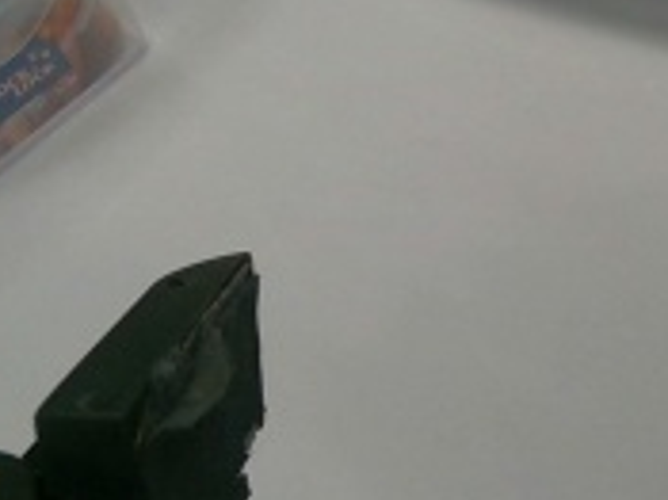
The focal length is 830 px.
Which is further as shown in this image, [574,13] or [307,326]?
[574,13]

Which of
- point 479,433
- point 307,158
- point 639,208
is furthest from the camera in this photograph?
point 307,158

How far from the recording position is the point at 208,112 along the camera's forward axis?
318mm

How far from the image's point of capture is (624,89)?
0.269 metres

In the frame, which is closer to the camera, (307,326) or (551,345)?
(551,345)

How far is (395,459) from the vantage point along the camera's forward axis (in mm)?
215

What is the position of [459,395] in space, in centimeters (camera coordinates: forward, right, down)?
(22.1, 3.4, 3.9)

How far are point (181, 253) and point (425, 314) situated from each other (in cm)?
8.7

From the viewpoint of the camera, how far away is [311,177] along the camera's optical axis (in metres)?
0.284

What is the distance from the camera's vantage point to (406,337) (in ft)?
0.775

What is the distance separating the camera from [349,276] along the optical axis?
0.255m

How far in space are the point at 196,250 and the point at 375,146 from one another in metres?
0.068

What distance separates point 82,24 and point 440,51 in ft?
0.430

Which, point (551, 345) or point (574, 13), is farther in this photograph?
point (574, 13)

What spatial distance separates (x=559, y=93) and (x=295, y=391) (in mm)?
134

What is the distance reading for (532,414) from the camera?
0.693 feet

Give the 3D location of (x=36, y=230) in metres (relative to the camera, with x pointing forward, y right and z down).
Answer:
(0.302, -0.100, -0.006)

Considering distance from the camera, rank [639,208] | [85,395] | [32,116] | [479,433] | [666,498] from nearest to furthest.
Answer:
[85,395], [666,498], [479,433], [639,208], [32,116]

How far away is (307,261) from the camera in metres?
0.263

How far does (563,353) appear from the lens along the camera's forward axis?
219mm

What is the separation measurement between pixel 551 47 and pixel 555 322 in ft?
0.374

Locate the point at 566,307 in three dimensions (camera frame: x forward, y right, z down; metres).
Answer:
(0.227, 0.066, 0.016)
